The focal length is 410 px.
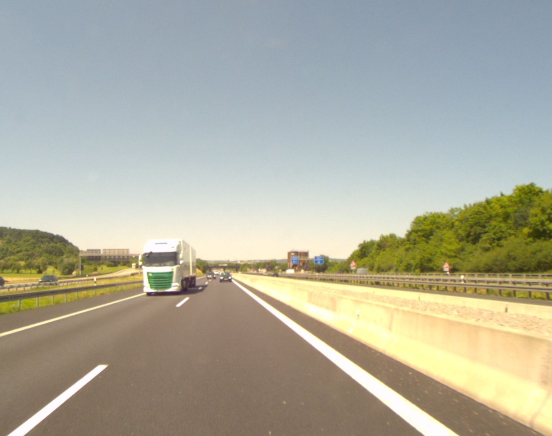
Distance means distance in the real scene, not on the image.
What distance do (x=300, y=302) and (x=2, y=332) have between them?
10161mm

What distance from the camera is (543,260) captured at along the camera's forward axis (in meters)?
55.4

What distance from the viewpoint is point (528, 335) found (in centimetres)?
649

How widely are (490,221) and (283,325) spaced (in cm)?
7052

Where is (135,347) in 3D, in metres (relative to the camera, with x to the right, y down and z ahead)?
(-3.17, 2.86, 8.47)

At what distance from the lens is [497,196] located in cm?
8222

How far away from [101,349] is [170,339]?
5.68 ft

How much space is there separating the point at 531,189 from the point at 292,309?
67.5 meters

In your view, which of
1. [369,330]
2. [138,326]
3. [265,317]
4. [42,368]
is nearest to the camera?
[42,368]

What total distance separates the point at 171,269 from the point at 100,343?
703 inches

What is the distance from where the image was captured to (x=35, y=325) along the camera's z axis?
40.4 feet

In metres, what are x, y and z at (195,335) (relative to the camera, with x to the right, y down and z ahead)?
(-2.14, 3.04, 10.14)

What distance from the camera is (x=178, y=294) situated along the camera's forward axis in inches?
1091

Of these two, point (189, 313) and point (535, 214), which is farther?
point (535, 214)

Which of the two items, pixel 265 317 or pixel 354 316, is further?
pixel 265 317

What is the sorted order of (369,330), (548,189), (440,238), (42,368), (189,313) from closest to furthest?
1. (42,368)
2. (369,330)
3. (189,313)
4. (548,189)
5. (440,238)

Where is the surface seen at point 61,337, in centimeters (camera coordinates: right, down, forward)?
(-578, 314, 991)

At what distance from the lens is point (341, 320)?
10270 millimetres

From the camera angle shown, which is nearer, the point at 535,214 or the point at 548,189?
the point at 535,214

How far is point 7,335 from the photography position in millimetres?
10278

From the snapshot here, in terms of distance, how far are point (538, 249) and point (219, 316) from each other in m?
54.2

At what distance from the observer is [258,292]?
28.8m

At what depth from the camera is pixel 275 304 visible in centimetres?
1897
